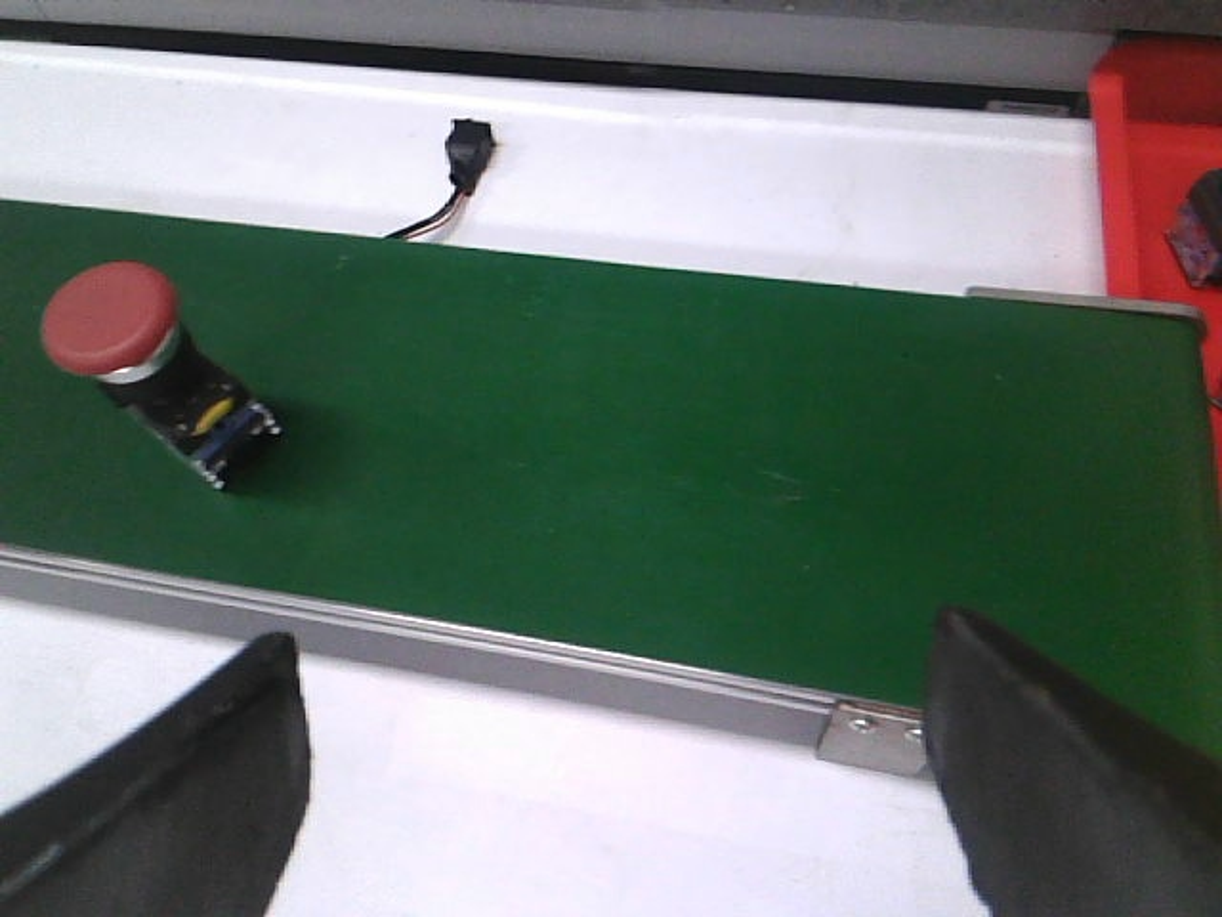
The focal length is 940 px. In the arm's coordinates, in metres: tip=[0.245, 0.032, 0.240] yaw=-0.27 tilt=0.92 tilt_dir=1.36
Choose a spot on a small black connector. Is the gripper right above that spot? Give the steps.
Small black connector: at (468, 144)
Spot straight below the gripper: (682, 899)
Gap right in the picture ~ -0.089 m
Gap up in the picture ~ 0.340 m
Picture right, in the arm's axes = (cos(yaw), sin(yaw)) = (cos(-0.27), sin(-0.27)) = (0.964, -0.267)
Picture up, in the arm's axes = (-sin(yaw), cos(yaw)) = (0.267, 0.964)
Move = gap right * picture right + gap up * picture up = -0.089 * (0.964, -0.267) + 0.340 * (0.267, 0.964) = (0.005, 0.352) m
New position = tip + move = (0.245, 0.032) + (0.005, 0.352) = (0.250, 0.384) m
Distance to move = sqrt(0.005**2 + 0.352**2) = 0.352 m
Lined up (within 0.02 m)? 0.352 >= 0.02, so no
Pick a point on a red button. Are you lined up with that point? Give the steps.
Red button: at (107, 319)
Spot straight below the gripper: (682, 899)
Gap right in the picture ~ -0.142 m
Gap up in the picture ~ 0.127 m
Picture right, in the arm's axes = (cos(yaw), sin(yaw)) = (cos(-0.27), sin(-0.27)) = (0.964, -0.267)
Picture up, in the arm's axes = (-sin(yaw), cos(yaw)) = (0.267, 0.964)
Move = gap right * picture right + gap up * picture up = -0.142 * (0.964, -0.267) + 0.127 * (0.267, 0.964) = (-0.103, 0.160) m
New position = tip + move = (0.245, 0.032) + (-0.103, 0.160) = (0.142, 0.192) m
Distance to move = sqrt((-0.103)**2 + 0.160**2) = 0.190 m
Lined up (within 0.02 m)? 0.190 >= 0.02, so no
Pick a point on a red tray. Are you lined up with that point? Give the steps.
Red tray: at (1156, 86)
Spot straight below the gripper: (682, 899)
Gap right in the picture ~ 0.234 m
Gap up in the picture ~ 0.330 m
Picture right, in the arm's axes = (cos(yaw), sin(yaw)) = (cos(-0.27), sin(-0.27)) = (0.964, -0.267)
Picture up, in the arm's axes = (-sin(yaw), cos(yaw)) = (0.267, 0.964)
Move = gap right * picture right + gap up * picture up = 0.234 * (0.964, -0.267) + 0.330 * (0.267, 0.964) = (0.314, 0.256) m
New position = tip + move = (0.245, 0.032) + (0.314, 0.256) = (0.559, 0.288) m
Distance to move = sqrt(0.314**2 + 0.256**2) = 0.405 m
Lined up (within 0.02 m)? 0.405 >= 0.02, so no
